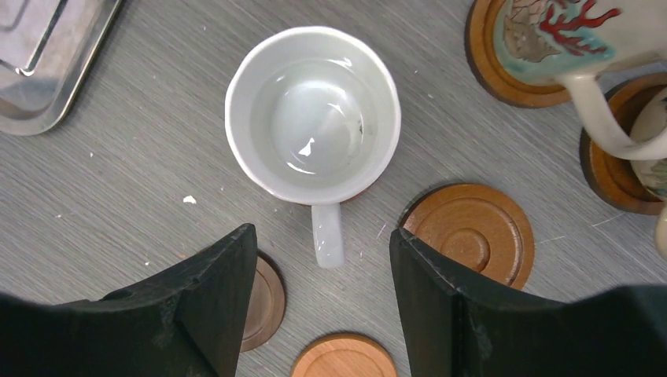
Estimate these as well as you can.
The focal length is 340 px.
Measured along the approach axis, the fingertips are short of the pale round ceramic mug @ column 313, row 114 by 128 millimeters.
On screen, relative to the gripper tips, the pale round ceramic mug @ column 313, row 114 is higher.
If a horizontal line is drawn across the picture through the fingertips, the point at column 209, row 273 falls below it.
